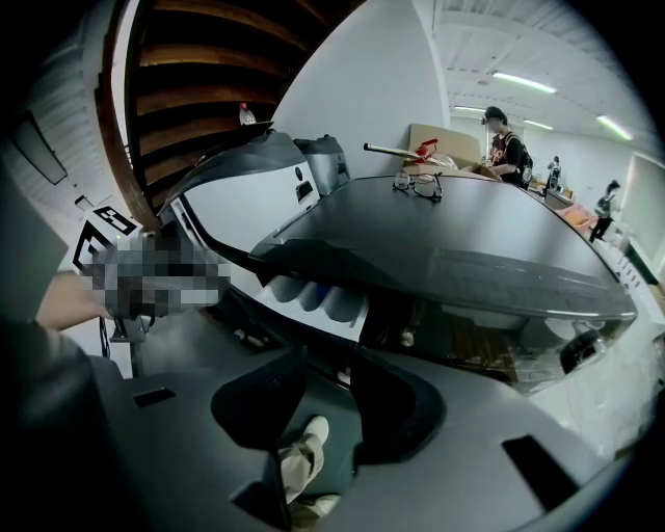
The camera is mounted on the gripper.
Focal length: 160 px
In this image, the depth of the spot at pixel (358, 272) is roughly 0.146 m.
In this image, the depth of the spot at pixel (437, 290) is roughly 0.107 m.
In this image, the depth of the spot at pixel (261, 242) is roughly 0.252 m.
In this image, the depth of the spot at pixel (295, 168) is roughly 0.504 m.
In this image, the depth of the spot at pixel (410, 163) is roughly 0.634 m.
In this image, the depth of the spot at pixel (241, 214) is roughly 0.398 m.
